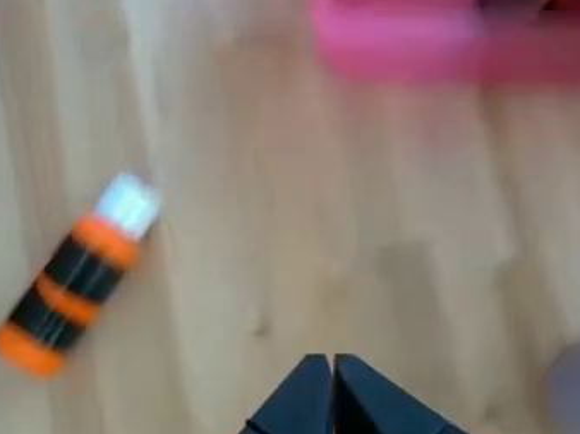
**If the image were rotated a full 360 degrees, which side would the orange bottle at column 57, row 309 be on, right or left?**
left

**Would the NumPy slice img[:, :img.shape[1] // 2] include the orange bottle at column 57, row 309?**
yes

